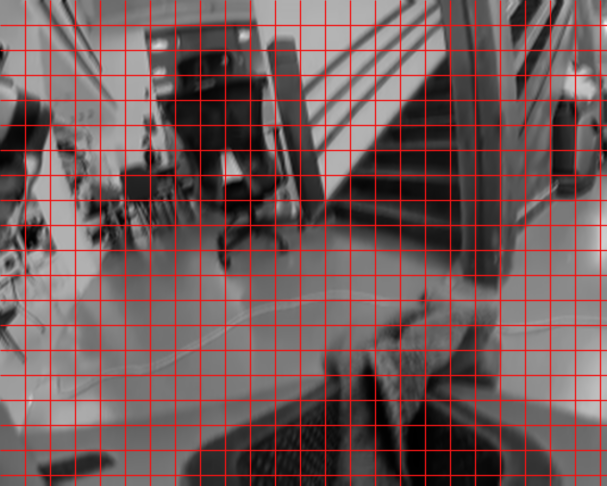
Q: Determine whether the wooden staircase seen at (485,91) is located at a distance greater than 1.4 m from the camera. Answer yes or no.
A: No
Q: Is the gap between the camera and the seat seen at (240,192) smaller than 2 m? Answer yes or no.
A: Yes
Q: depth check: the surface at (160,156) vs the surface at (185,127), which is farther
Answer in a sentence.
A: It's the surface at (160,156).
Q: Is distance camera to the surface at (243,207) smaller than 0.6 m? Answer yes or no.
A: No
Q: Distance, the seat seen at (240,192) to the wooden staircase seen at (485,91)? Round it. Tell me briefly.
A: Straight line: 1.3 m.
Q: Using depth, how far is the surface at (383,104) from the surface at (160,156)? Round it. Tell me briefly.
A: Close to 5.9 m.
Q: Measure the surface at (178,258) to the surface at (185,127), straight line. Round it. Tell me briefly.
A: ~1.1 m
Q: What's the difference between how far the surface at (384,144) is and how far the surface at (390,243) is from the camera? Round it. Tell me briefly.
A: Roughly 0.6 m.
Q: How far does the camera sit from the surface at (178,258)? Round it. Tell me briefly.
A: Maybe 2.2 m.
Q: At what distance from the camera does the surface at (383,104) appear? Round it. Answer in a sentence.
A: The surface at (383,104) sits about 2.1 m away.
